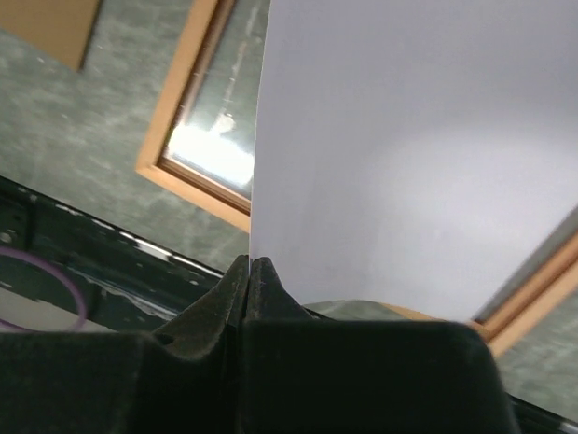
Q: Where along the depth axis is the surface at (556,203), counting from the camera, in meters?
A: 0.296 metres
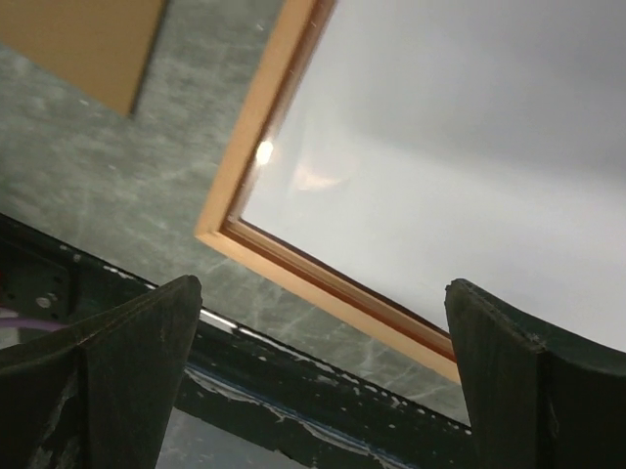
Q: Where along the depth axis is the surface at (147,223), counting from the camera, in meters?
A: 0.315 metres
